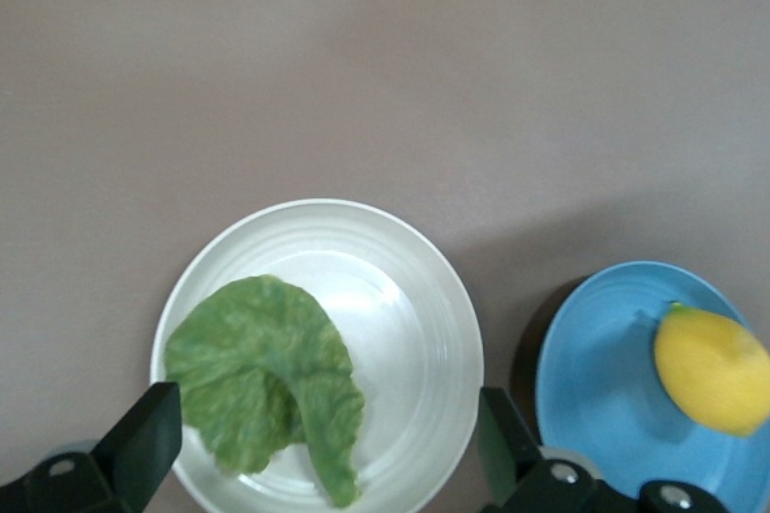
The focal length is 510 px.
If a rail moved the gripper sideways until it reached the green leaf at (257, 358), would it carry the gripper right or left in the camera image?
left

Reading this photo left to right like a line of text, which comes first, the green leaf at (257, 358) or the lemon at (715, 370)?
the green leaf

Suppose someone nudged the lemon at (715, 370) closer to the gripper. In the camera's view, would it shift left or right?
left

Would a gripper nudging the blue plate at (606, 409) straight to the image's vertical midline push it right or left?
left

